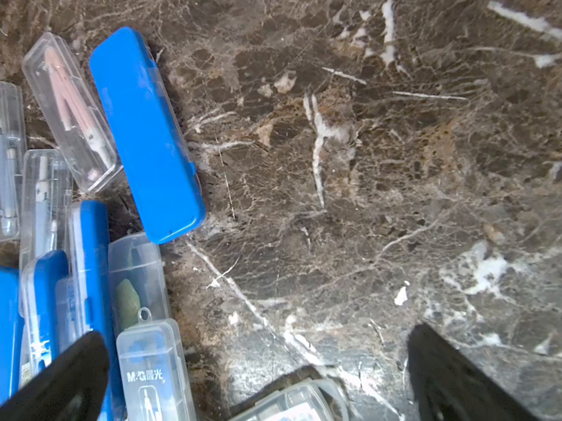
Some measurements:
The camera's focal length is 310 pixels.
Q1. Quick one: lateral offset from the jaws to the case at <75, 118>? A rough figure will do.
A1. 16 centimetres to the left.

Q2. For the next grasp on the marble, shift left or shift right?
A2. Right.

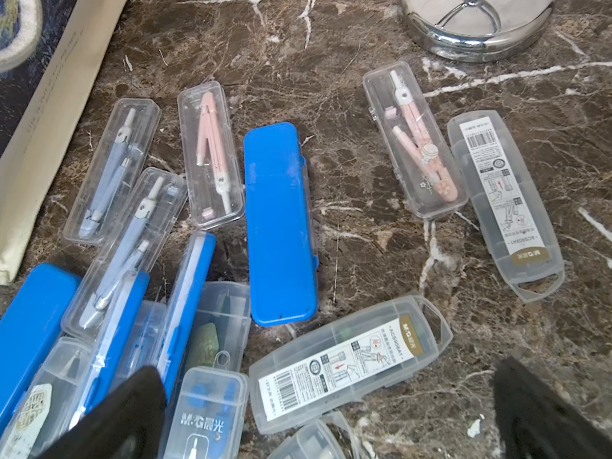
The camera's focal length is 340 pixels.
Q3. Quick one: lateral offset from the jaws to the translucent labelled case at <118, 159>? A rough figure will do.
A3. 20 centimetres to the left.

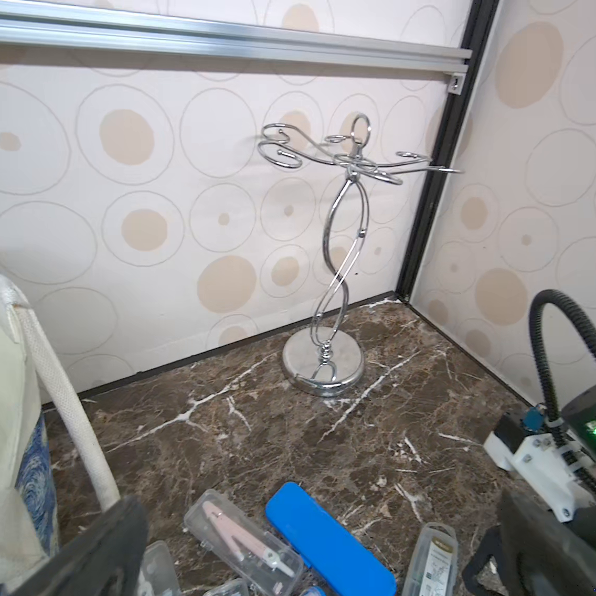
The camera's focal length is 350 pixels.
Q4. Quick one: lateral offset from the jaws to the small packet at <250, 549>? A rough figure will do.
A4. 8 centimetres to the left.

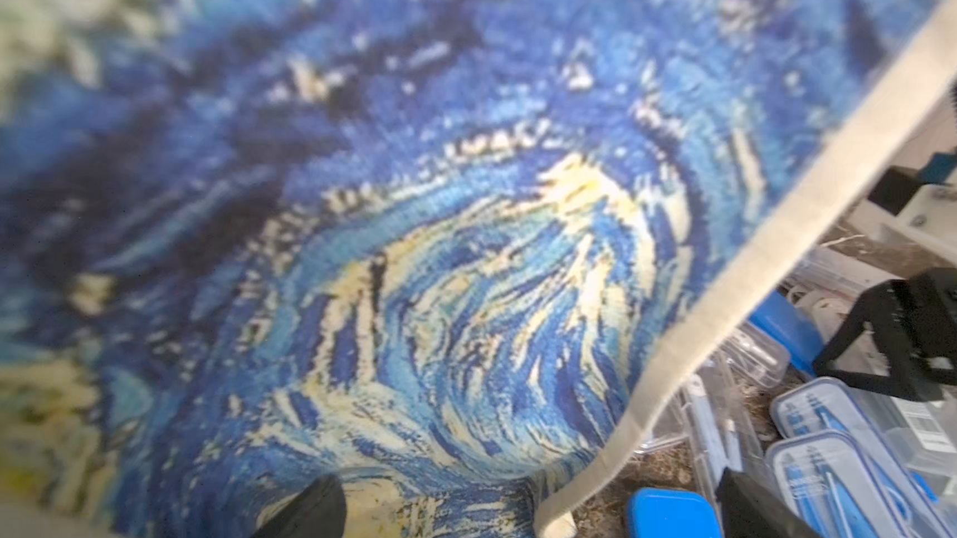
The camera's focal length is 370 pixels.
Q5. Quick one: lateral offset from the jaws to the white barcode label at <930, 433>? A rough figure will do.
A5. 27 centimetres to the right.

